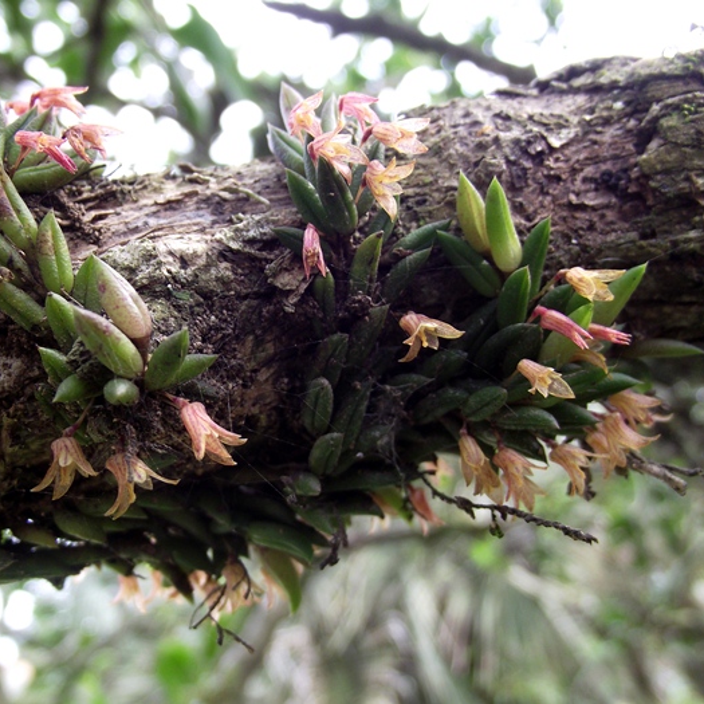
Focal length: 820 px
> The orange flower near column 207, row 432: how long?
1.2 centimeters
> Determine whether the orchid clump near column 447, row 368 is narrower than 8 centimeters.
Yes
> From the image, estimate how long the thin branch near column 510, row 512 really is.
2.9 centimeters
> How far into the scene is the orange flower near column 207, row 432, counting from the camera?
10.9 centimeters
